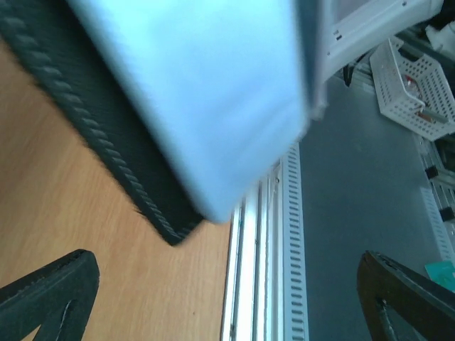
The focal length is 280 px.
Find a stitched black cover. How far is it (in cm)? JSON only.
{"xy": [41, 31], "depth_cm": 4.9}
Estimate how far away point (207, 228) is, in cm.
41.4
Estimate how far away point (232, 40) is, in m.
0.067
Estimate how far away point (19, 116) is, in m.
0.389
